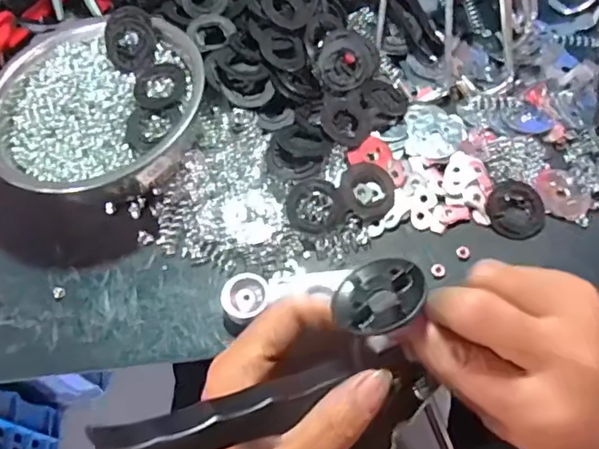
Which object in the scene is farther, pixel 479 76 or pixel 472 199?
pixel 479 76

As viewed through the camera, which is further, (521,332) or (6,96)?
(6,96)

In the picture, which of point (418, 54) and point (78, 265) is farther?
point (418, 54)

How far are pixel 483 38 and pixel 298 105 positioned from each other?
23.0 cm

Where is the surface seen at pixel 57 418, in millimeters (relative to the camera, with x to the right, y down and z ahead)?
(-399, 317, 940)

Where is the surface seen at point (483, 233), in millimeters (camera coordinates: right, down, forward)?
(154, 7, 457)

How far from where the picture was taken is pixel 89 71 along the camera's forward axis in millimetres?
499

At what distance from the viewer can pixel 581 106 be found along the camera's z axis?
499 millimetres

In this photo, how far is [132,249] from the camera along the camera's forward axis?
47.2 cm

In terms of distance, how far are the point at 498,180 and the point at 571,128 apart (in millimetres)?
91

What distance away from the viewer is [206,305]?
0.441 m

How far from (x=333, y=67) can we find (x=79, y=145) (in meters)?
0.243

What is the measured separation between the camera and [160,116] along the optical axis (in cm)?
46.3

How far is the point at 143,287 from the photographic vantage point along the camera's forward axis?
45.2 cm

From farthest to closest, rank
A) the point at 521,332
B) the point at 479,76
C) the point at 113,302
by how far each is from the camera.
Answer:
the point at 479,76 > the point at 113,302 > the point at 521,332

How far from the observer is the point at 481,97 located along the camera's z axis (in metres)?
0.513

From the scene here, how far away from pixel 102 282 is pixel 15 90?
0.652ft

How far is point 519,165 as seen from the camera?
18.87 inches

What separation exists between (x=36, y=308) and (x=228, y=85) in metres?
0.247

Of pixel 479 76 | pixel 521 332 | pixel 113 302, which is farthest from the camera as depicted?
pixel 479 76

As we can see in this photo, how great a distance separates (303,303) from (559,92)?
389 millimetres

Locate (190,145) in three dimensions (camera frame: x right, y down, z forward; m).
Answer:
(-0.098, -0.072, 0.489)

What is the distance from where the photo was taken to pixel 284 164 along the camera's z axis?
0.467 metres
